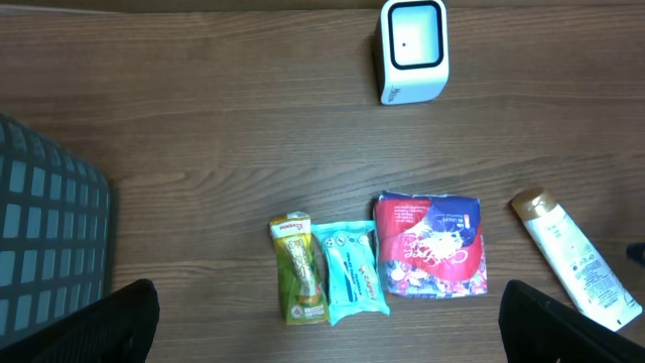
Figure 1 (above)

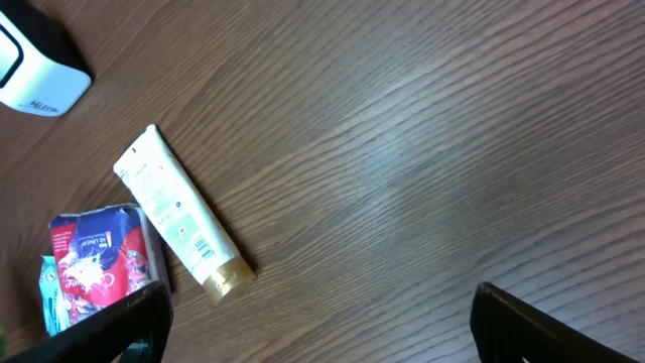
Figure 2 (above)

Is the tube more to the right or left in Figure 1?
right
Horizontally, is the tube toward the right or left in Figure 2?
left
